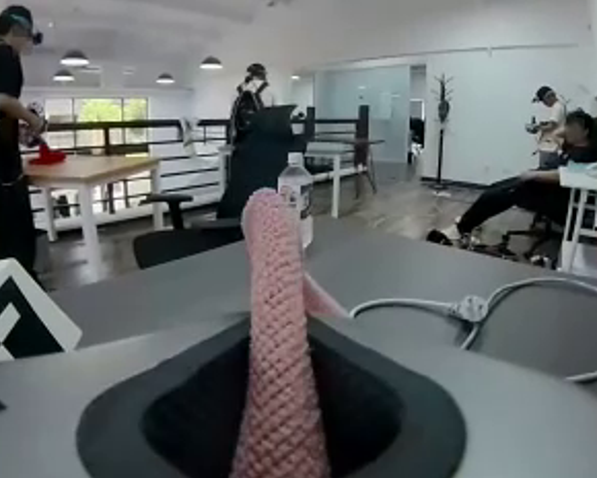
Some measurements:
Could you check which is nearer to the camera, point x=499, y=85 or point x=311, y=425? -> The nearer one is point x=311, y=425.
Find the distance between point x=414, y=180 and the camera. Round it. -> 17 feet, roughly.
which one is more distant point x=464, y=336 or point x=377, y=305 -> Point x=377, y=305 sits farther back.
